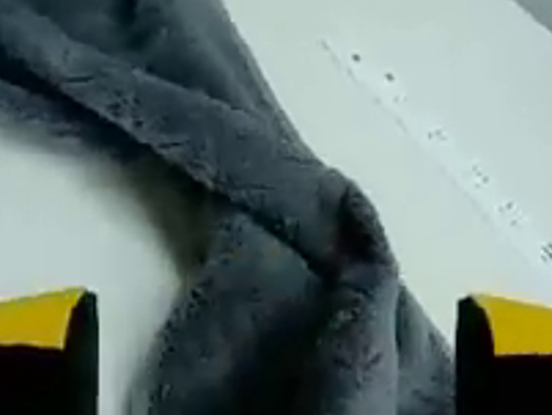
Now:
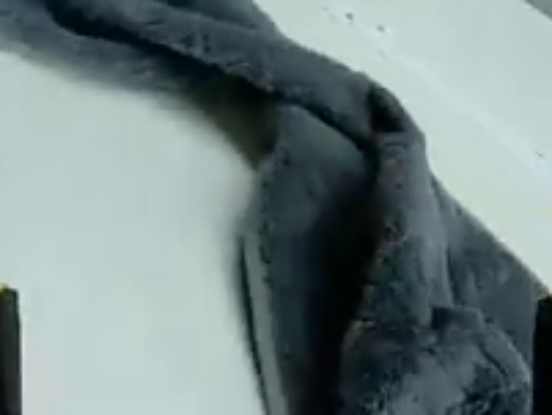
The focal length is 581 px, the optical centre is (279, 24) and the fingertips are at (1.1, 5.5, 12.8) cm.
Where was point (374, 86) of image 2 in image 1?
[350, 189]
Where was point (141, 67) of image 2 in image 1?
[63, 130]
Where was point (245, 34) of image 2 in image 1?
[196, 103]
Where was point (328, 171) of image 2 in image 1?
[260, 303]
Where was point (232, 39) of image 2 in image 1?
[174, 111]
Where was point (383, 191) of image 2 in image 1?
[322, 358]
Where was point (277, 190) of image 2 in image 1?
[185, 336]
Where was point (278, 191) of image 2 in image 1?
[186, 336]
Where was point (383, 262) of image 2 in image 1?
out of view
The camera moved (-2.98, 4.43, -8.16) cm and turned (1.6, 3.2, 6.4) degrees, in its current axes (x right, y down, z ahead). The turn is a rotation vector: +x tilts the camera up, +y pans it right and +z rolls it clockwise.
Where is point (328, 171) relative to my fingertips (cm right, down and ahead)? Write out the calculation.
Same point in image 1: (260, 303)
Lens distortion: too large to triangulate
Estimated depth ≈ 28.6 cm
Right of the camera ≈ 2.5 cm
Down from the camera ≈ 7.4 cm
From the fingertips = (right, down, depth) − fingertips = (2.5, 7.4, 28.6) − (1.1, 5.5, 12.8) = (1.4, 1.9, 15.8) cm
If I closed now, would that point be between the fingertips? no
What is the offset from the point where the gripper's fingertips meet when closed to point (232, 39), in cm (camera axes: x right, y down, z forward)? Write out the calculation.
Same point in image 1: (174, 111)
Lens distortion: small
Without the rotation = (174, 111) rotated by (-1.6, -3.2, -6.4) degrees = (151, 142)
Disparity in y = 142 − 39 = 103 px
Pixels from centre = 142 − 24 = 118 px
Depth = (focal length × move down − pixels from centre × move ahead) ÷ disparity = (581 × 4.43 − 118 × (-8.16)) ÷ 103 = (2573.83 − (-962.88)) ÷ 103 = 3536.71 ÷ 103 = 34.3 cm
Right of the camera = (x − centre x) × depth ÷ focal length = (232 − 279) × 34.3 ÷ 581 = -2.8 cm
Down from the camera = (y − centre y) × depth ÷ focal length = (39 − 24) × 34.3 ÷ 581 = 0.9 cm
From the fingertips = (right, down, depth) − fingertips = (-2.8, 0.9, 34.3) − (1.1, 5.5, 12.8) = (-3.9, -4.6, 21.5) cm
If I closed now, would that point be between the fingertips? no
